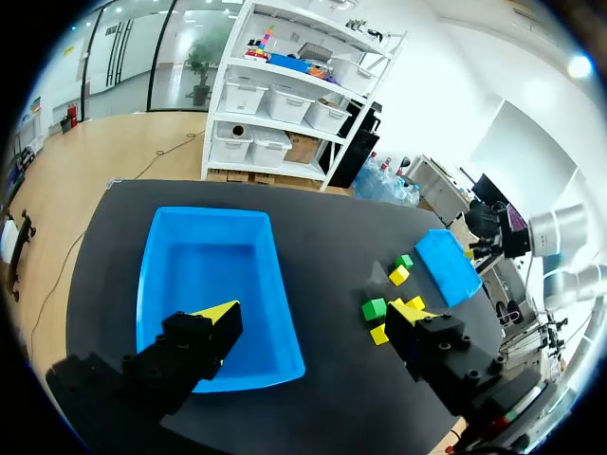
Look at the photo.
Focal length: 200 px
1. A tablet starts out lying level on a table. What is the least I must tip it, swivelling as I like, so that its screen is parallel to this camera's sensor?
48°
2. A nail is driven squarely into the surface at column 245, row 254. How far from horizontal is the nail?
88°
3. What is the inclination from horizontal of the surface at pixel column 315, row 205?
0°
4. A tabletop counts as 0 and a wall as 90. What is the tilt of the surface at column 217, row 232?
88°
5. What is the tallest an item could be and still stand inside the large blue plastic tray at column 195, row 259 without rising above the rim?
2.7 inches
